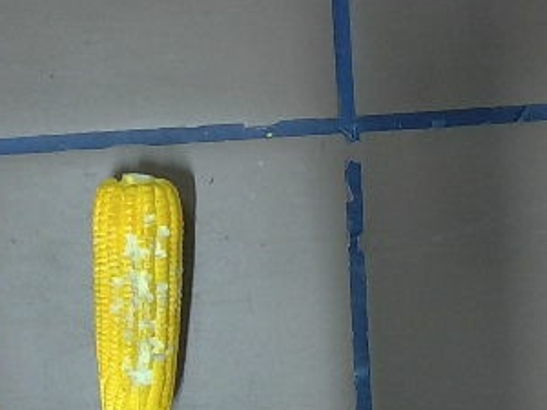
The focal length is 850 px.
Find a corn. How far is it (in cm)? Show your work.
Position in the image: (135, 208)
Edge pixels: (95, 324), (179, 324)
Size in pixels = 179 − 95 = 84 px
Real size ≈ 4.8 cm
Distance = focal length × real size / size in pixels = 850 × 4.8 / 84 = 48.6 cm
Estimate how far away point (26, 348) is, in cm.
52.9
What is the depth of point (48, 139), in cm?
50.5
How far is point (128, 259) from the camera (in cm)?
46.9
